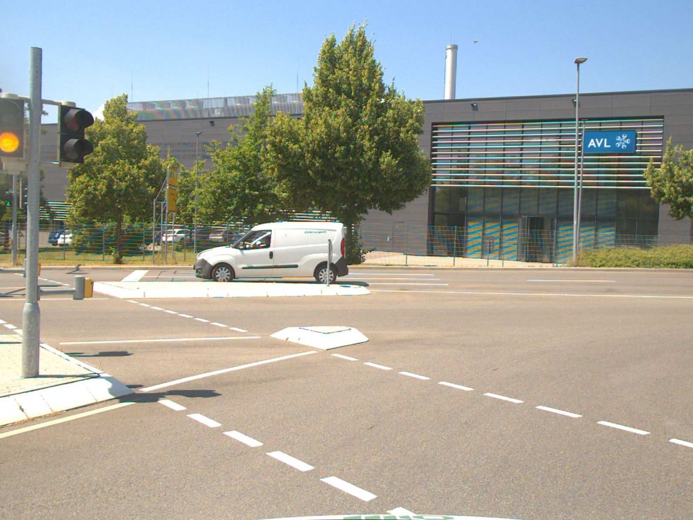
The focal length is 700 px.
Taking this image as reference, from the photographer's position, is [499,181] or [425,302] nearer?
[425,302]

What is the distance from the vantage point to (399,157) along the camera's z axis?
29.7m

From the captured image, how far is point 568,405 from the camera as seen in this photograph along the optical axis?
7.28 meters

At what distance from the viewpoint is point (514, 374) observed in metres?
8.85

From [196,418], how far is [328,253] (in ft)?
48.8

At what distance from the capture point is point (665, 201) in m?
28.6

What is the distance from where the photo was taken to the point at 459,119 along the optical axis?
5379 centimetres

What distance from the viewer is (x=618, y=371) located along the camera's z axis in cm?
933

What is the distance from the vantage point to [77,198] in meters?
31.8

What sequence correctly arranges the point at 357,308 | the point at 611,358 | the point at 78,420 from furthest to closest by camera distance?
the point at 357,308, the point at 611,358, the point at 78,420

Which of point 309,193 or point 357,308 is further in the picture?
point 309,193

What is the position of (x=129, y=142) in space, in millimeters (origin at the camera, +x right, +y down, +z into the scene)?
(-10409, -5352, 33777)

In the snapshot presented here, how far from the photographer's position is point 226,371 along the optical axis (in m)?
8.63

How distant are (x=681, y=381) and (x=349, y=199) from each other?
23.3 m

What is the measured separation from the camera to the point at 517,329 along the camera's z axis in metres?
13.1

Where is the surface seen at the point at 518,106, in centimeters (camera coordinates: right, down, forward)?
(1278, -1087, 5158)

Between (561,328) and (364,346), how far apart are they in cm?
462

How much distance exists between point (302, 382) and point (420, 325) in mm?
5703

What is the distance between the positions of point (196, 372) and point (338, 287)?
1105cm

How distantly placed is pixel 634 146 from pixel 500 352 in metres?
42.5

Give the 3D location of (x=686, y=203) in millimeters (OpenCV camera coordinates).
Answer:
(14048, -2227, 28593)

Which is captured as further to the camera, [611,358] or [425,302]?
[425,302]

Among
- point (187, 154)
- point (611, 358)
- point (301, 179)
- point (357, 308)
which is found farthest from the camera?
point (187, 154)
